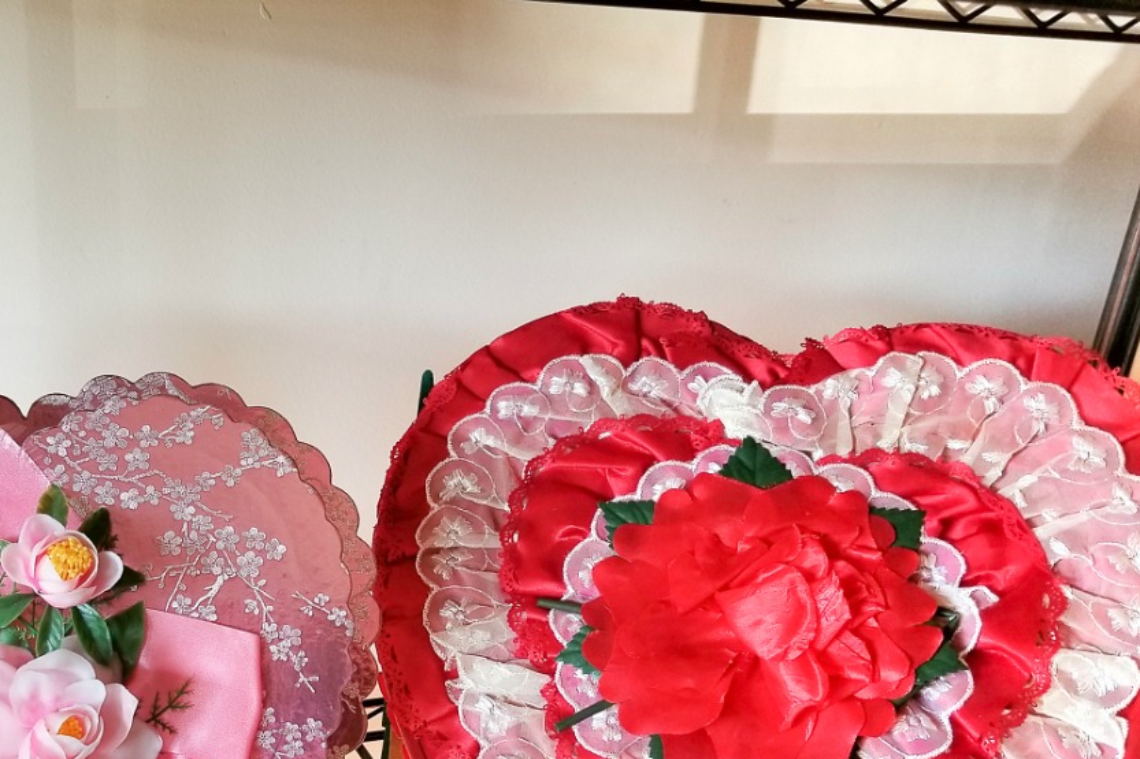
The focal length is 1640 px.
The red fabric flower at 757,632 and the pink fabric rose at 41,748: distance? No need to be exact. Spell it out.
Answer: Three hundred millimetres.
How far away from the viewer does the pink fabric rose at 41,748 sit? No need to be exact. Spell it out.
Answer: Six hundred twenty-four millimetres.
